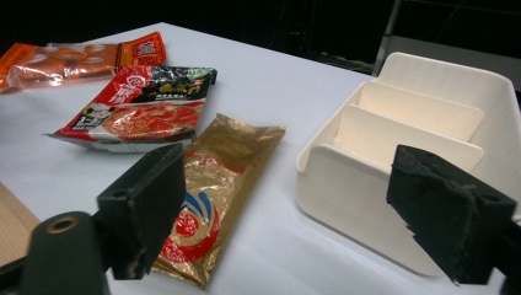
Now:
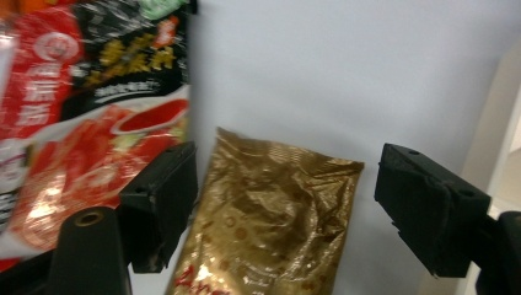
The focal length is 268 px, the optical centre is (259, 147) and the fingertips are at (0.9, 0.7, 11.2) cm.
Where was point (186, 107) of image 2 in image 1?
[203, 104]
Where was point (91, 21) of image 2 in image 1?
[158, 74]
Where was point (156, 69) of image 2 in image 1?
[190, 92]
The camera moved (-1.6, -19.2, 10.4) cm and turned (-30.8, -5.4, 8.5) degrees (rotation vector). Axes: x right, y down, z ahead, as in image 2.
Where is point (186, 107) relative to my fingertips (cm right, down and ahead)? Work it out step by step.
In image 1: (203, 104)
Lens distortion: small
Corrected for the turn = (203, 104) rotated by (30.8, 5.4, -8.5) degrees = (198, -63)
Parallax in y = -63 - 107 = -170 px
Pixels from centre = -63 - 147 = -210 px
Depth = (focal length × move down - pixels from centre × move ahead) / parallax = (268 × (-19.2) - (-210) × 10.4) / (-170) = (-5145.6 - (-2184)) / (-170) = -2961.6 / (-170) = 17.4 cm
Right of the camera = (x - centre x) × depth / focal length = (186 - 259) × 17.4 / 268 = -4.7 cm
Down from the camera = (y - centre y) × depth / focal length = (107 - 147) × 17.4 / 268 = -2.6 cm
From the fingertips = (right, down, depth) - fingertips = (-4.7, -2.6, 17.4) - (0.9, 0.7, 11.2) = (-5.6, -3.3, 6.2) cm
Would the fingertips close on that exact spot? no
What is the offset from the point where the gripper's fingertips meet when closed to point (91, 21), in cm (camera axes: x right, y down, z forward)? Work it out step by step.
In image 1: (158, 74)
Lens distortion: small
Corrected for the turn = (158, 74) rotated by (30.8, 5.4, -8.5) degrees = (131, -99)
Parallax in y = -99 - 21 = -120 px
Pixels from centre = -99 - 147 = -246 px
Depth = (focal length × move down - pixels from centre × move ahead) / parallax = (268 × (-19.2) - (-246) × 10.4) / (-120) = (-5145.6 - (-2558.4)) / (-120) = -2587.2 / (-120) = 21.6 cm
Right of the camera ≈ -13.7 cm
Down from the camera ≈ -10.2 cm
From the fingertips = (right, down, depth) - fingertips = (-13.7, -10.2, 21.6) - (0.9, 0.7, 11.2) = (-14.6, -10.9, 10.4) cm
Would the fingertips close on that exact spot? no
